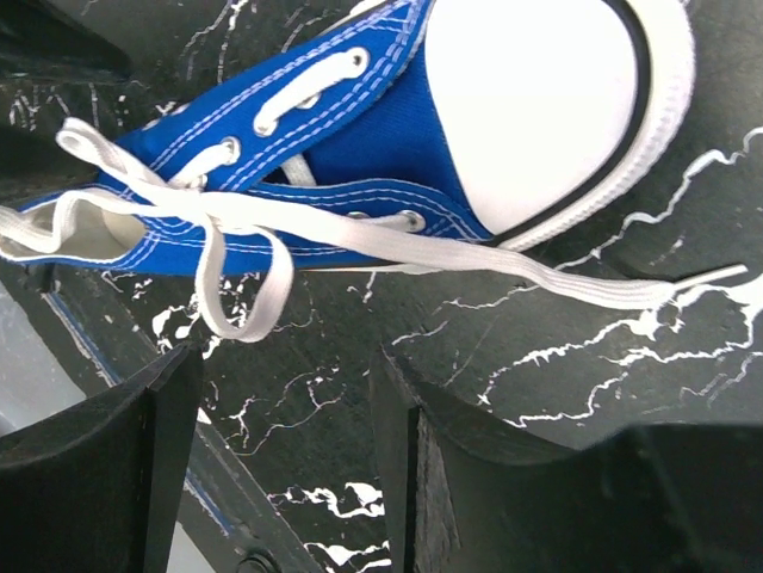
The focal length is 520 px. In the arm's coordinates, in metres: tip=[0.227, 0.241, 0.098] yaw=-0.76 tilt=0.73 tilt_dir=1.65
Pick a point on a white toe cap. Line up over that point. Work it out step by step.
White toe cap: pixel (531, 108)
Going straight down, the gripper lands at: (400, 267)
Gap right in the picture ~ 0.049 m
Gap up in the picture ~ 0.066 m
Picture right, in the arm's axes = (cos(yaw), sin(yaw)) = (cos(-0.76), sin(-0.76)) = (0.725, -0.689)
Picture up, in the arm's axes = (-sin(yaw), cos(yaw)) = (0.689, 0.725)
Move = gap right * picture right + gap up * picture up = 0.049 * (0.725, -0.689) + 0.066 * (0.689, 0.725) = (0.081, 0.014) m
New position = tip + move = (0.227, 0.241) + (0.081, 0.014) = (0.308, 0.255) m
Distance to move = sqrt(0.081**2 + 0.014**2) = 0.082 m
Lined up to begin with (within 0.02 m)? 0.082 >= 0.02, so no
